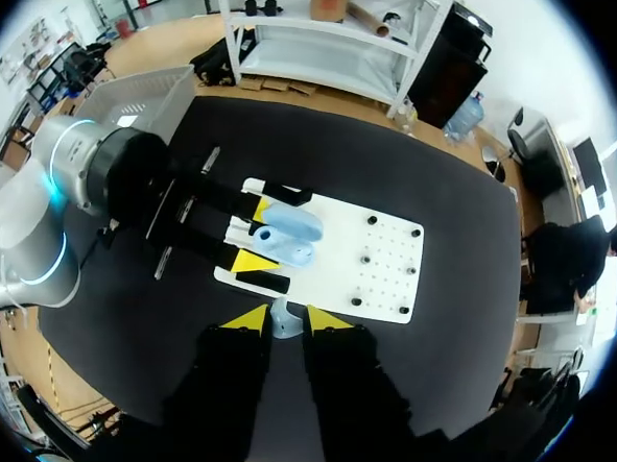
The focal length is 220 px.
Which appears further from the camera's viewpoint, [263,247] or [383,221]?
[383,221]

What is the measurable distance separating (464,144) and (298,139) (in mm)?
1779

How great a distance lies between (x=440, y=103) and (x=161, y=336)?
1823 mm

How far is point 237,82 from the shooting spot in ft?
4.178

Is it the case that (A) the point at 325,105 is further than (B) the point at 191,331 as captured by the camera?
Yes

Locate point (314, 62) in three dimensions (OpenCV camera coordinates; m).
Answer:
(0.067, -1.206, 1.238)

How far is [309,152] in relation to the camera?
35.0cm

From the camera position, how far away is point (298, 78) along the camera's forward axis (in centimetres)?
122.2

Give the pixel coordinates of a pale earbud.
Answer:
[283, 319]

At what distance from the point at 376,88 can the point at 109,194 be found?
1.597m

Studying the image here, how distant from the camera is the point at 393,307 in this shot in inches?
11.76

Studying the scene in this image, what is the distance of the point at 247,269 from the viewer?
0.543 ft

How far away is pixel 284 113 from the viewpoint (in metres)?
0.368

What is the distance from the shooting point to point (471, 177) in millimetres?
392

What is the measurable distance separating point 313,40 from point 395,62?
2.174 ft

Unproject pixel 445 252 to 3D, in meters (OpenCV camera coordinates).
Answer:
(0.242, 0.039, 0.336)

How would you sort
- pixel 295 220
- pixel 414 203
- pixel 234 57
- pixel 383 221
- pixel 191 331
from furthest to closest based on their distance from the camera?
pixel 234 57 → pixel 414 203 → pixel 383 221 → pixel 191 331 → pixel 295 220

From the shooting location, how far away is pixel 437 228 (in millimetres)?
345
